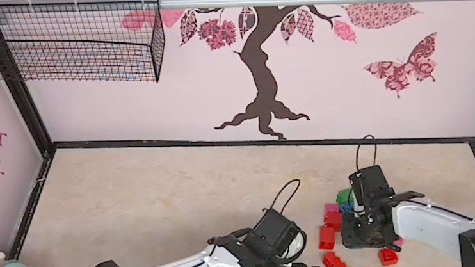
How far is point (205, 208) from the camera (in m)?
1.11
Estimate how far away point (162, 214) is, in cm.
109.4
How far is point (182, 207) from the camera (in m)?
1.10
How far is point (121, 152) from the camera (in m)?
1.23
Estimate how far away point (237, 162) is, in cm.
120.3
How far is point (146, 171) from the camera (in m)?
1.19
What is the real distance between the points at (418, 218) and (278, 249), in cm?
21.8
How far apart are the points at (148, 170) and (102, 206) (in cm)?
15.1
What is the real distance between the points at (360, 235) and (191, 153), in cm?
52.0
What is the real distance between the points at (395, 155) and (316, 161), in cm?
21.2
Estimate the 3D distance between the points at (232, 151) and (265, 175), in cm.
12.0
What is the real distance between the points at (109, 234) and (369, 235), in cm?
57.6
